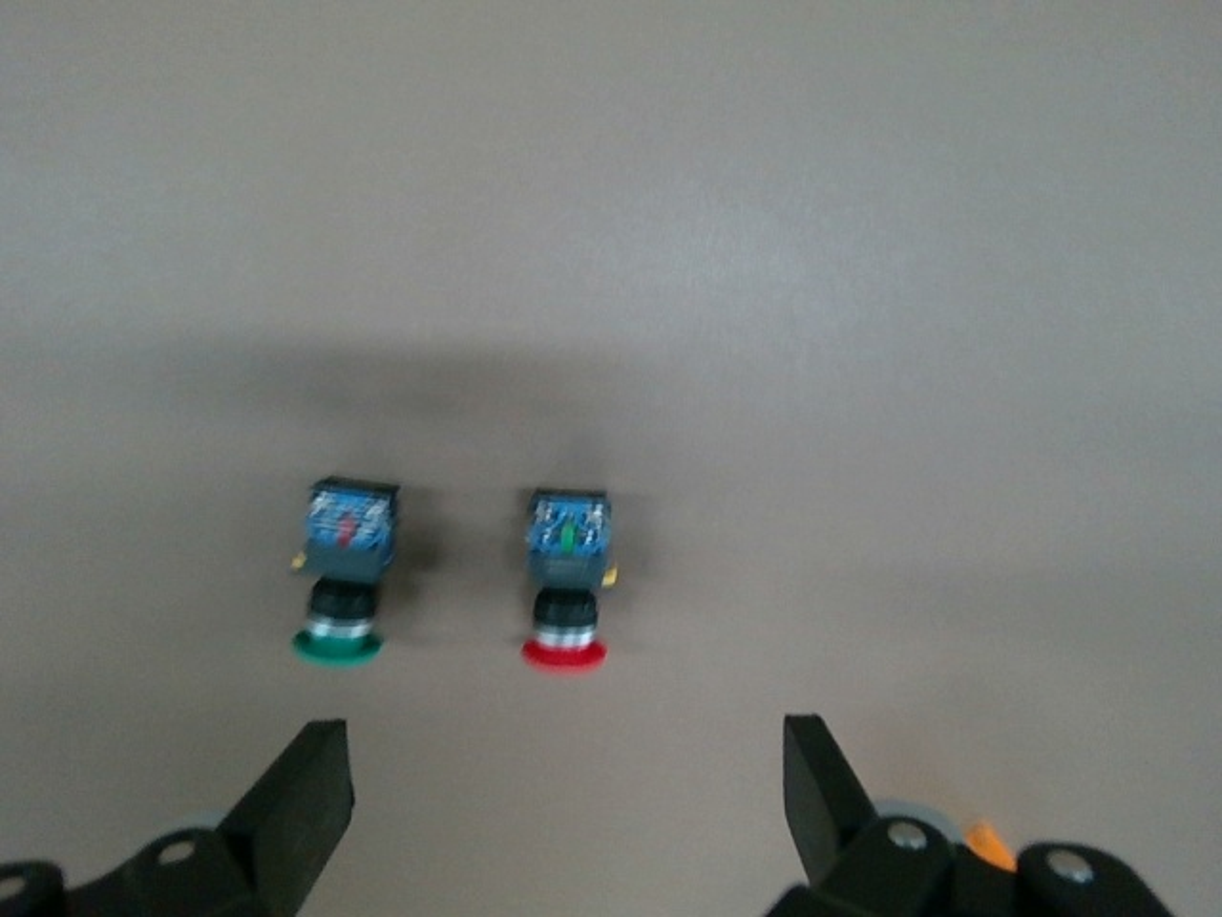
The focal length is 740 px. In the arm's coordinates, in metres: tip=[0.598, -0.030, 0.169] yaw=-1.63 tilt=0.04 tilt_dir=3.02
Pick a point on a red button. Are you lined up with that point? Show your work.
Red button: pixel (566, 575)
Going straight down, the gripper lands at: (588, 541)
Error right in the picture ≈ -0.010 m
Error up in the picture ≈ -0.016 m
Picture right, in the arm's axes = (cos(yaw), sin(yaw)) = (cos(-1.63), sin(-1.63)) = (-0.059, -0.998)
Picture up, in the arm's axes = (-sin(yaw), cos(yaw)) = (0.998, -0.059)
Move = error right * picture right + error up * picture up = -0.010 * (-0.059, -0.998) + (-0.016) * (0.998, -0.059) = (-0.015, 0.011) m
New position = tip + move = (0.598, -0.030) + (-0.015, 0.011) = (0.583, -0.019) m
Length of the move = sqrt((-0.015)^2 + 0.011^2) = 0.019 m
Lined up (within 0.02 m)? 0.019 < 0.02, so yes
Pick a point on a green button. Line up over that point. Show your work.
Green button: pixel (344, 570)
Going straight down, the gripper lands at: (588, 541)
Error right in the picture ≈ -0.106 m
Error up in the picture ≈ -0.012 m
Picture right, in the arm's axes = (cos(yaw), sin(yaw)) = (cos(-1.63), sin(-1.63)) = (-0.059, -0.998)
Picture up, in the arm's axes = (-sin(yaw), cos(yaw)) = (0.998, -0.059)
Move = error right * picture right + error up * picture up = -0.106 * (-0.059, -0.998) + (-0.012) * (0.998, -0.059) = (-0.006, 0.106) m
New position = tip + move = (0.598, -0.030) + (-0.006, 0.106) = (0.592, 0.076) m
Length of the move = sqrt((-0.006)^2 + 0.106^2) = 0.106 m
Lined up before moving (within 0.02 m)? 0.106 >= 0.02, so no
